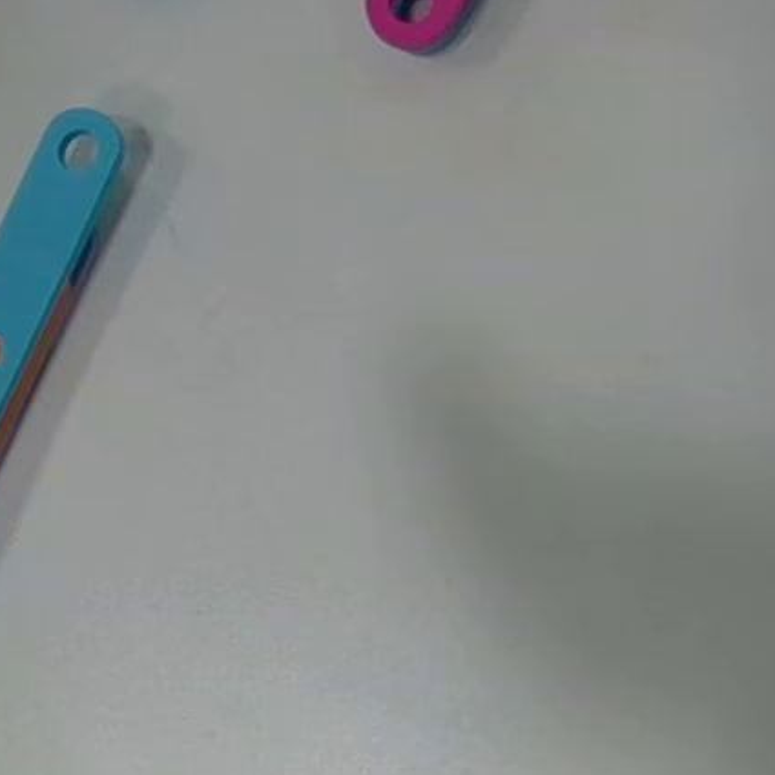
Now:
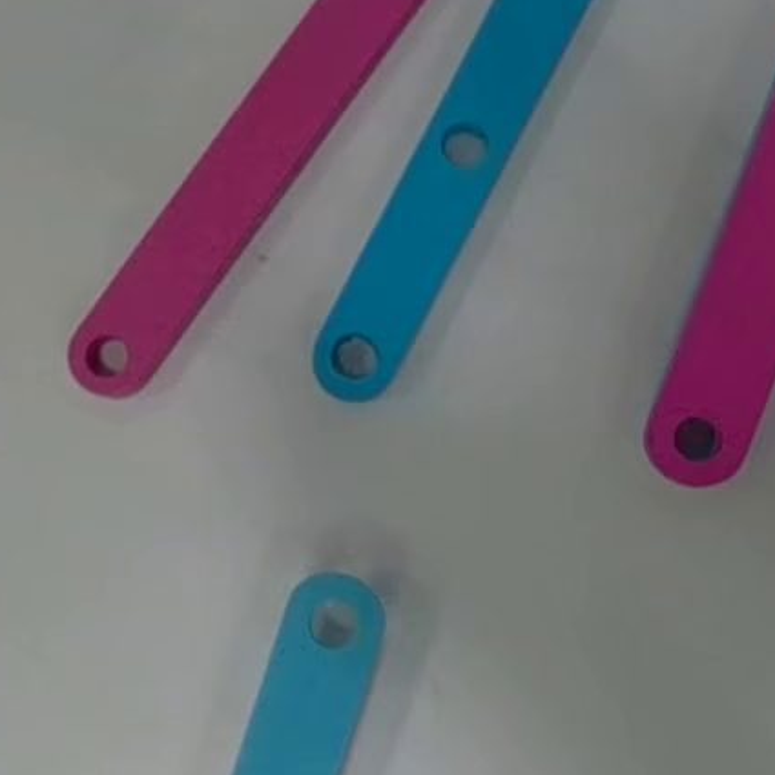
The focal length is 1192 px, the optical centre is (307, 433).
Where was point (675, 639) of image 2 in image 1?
[383, 198]
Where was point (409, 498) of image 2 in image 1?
[176, 67]
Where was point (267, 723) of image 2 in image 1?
[12, 229]
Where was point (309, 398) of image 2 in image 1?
out of view
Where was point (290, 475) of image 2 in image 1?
[83, 45]
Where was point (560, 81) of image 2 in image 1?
out of view
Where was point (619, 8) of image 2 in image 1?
out of view
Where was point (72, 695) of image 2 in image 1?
out of view
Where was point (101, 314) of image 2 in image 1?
out of view
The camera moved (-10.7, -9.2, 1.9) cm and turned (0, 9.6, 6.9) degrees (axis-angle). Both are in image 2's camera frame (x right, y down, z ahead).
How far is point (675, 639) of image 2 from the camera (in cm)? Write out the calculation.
Match in image 1: (383, 198)
Lens distortion: small
Corrected for the turn = (383, 198) rotated by (0, -9.6, -6.9) degrees = (154, 201)
Parallax in x = 154 - 675 = -521 px
Pixels from centre = 154 - 307 = -153 px
Depth = (focal length · move right - pixels from centre · move ahead) / parallax = (1192 · (-10.7) - (-153) · 1.9) / (-521) = (-12754.4 - (-290.7)) / (-521) = -12463.7 / (-521) = 23.9 cm
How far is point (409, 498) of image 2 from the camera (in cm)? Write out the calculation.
Match in image 1: (176, 67)
Lens distortion: small
Corrected for the turn = (176, 67) rotated by (0, -9.6, -6.9) degrees = (-77, 85)
Parallax in x = -77 - 409 = -486 px
Pixels from centre = -77 - 307 = -384 px
Depth = (focal length · move right - pixels from centre · move ahead) / parallax = (1192 · (-10.7) - (-384) · 1.9) / (-486) = (-12754.4 - (-729.6)) / (-486) = -12024.8 / (-486) = 24.7 cm
